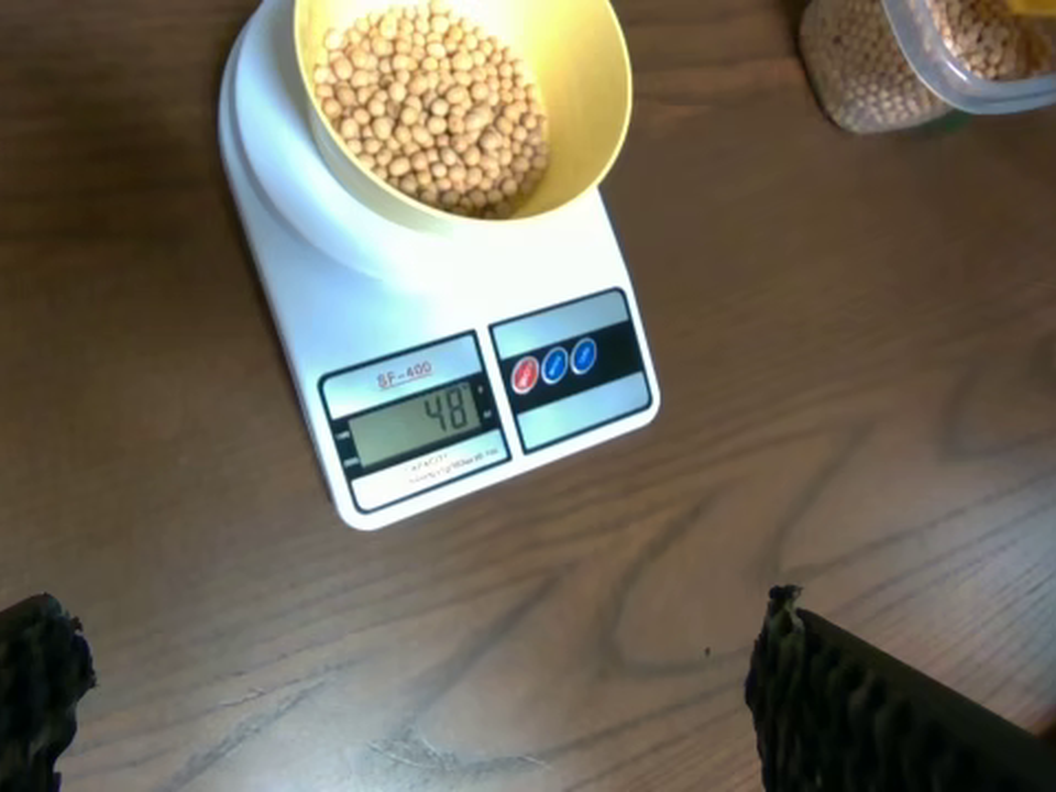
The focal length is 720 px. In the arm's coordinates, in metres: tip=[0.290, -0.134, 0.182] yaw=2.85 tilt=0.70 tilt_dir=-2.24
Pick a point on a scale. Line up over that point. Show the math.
Scale: pixel (465, 342)
Going straight down, the gripper lands at: (273, 570)
Error right in the image: about 0.069 m
Error up in the image: about 0.090 m
Image right, in the arm's axes = (cos(yaw), sin(yaw)) = (cos(2.85), sin(2.85)) = (-0.958, 0.287)
Image up, in the arm's axes = (-sin(yaw), cos(yaw)) = (-0.287, -0.958)
Move = error right * image right + error up * image up = 0.069 * (-0.958, 0.287) + 0.090 * (-0.287, -0.958) = (-0.092, -0.066) m
Goal = tip + move = (0.290, -0.134) + (-0.092, -0.066) = (0.198, -0.200) m
Length of the move = sqrt((-0.092)^2 + (-0.066)^2) = 0.113 m
Lined up to begin with (within 0.02 m)? 0.113 >= 0.02, so no
